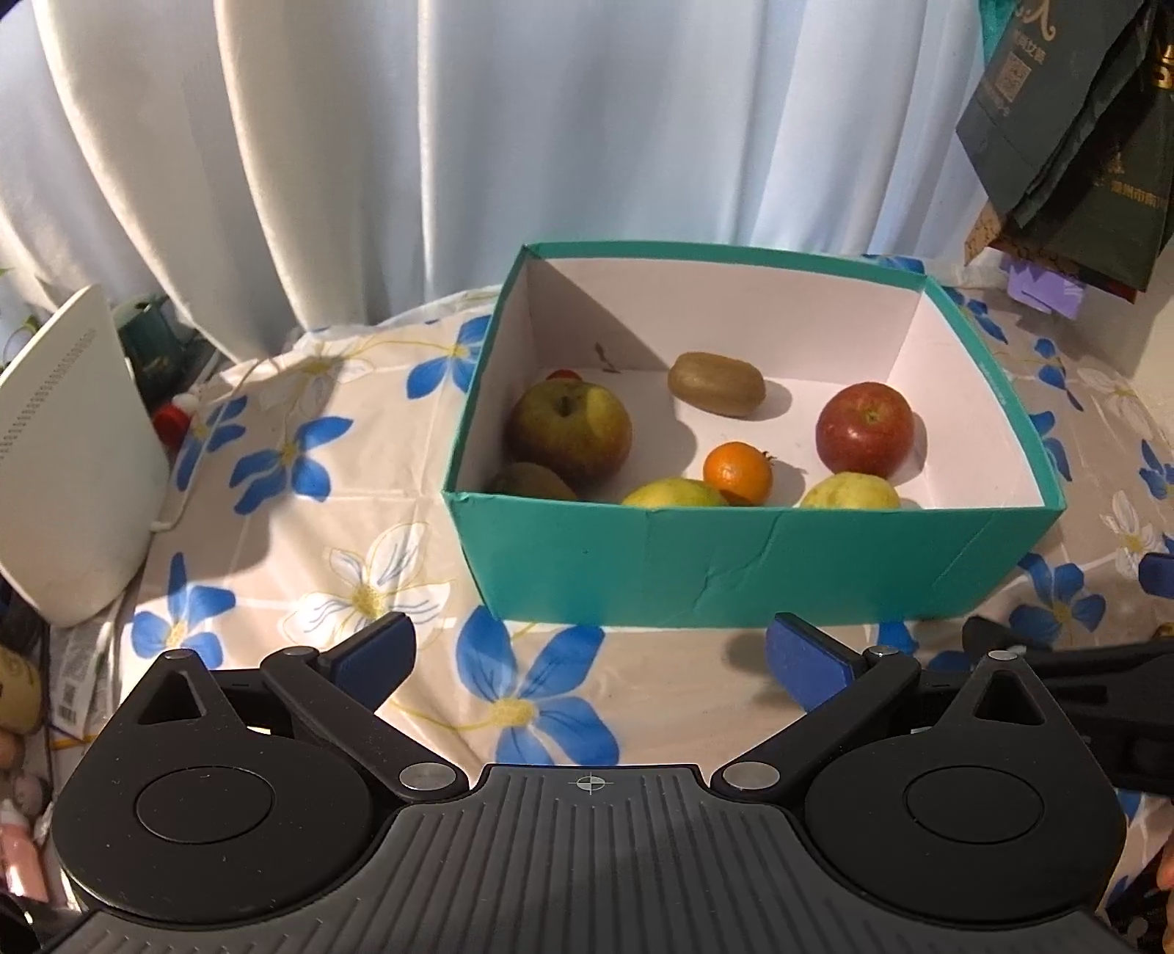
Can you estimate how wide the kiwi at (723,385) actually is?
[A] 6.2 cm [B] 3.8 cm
B
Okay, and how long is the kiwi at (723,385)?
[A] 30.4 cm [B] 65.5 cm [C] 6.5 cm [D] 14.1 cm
C
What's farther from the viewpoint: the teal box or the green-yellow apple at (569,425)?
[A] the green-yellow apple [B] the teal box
B
